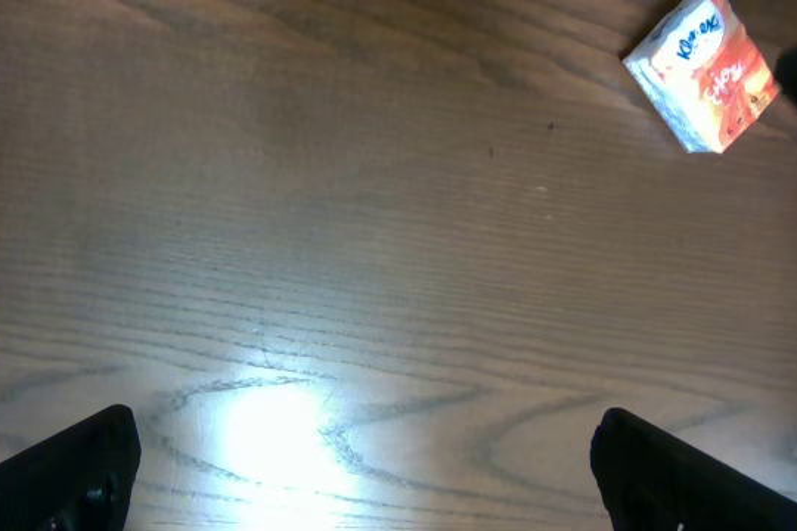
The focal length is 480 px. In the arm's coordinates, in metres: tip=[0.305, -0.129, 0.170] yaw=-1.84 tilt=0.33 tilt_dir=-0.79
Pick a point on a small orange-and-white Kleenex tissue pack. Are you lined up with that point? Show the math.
Small orange-and-white Kleenex tissue pack: at (698, 67)
Where the gripper would land: (305, 273)
Error right in the picture ≈ 0.203 m
Error up in the picture ≈ 0.113 m
Picture right, in the arm's axes = (cos(yaw), sin(yaw)) = (cos(-1.84), sin(-1.84)) = (-0.266, -0.964)
Picture up, in the arm's axes = (-sin(yaw), cos(yaw)) = (0.964, -0.266)
Move = error right × picture right + error up × picture up = 0.203 × (-0.266, -0.964) + 0.113 × (0.964, -0.266) = (0.055, -0.226) m
Target = tip + move = (0.305, -0.129) + (0.055, -0.226) = (0.360, -0.355) m
Distance to move = √(0.055² + (-0.226)²) = 0.233 m
Lined up (within 0.02 m)? 0.233 ≥ 0.02, so no
